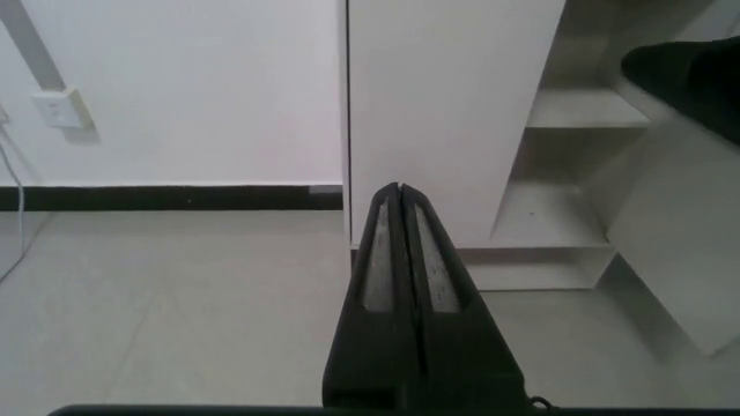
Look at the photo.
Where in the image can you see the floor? (174, 312)
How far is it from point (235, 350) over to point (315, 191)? ~42.0 cm
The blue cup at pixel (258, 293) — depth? I don't see a blue cup.
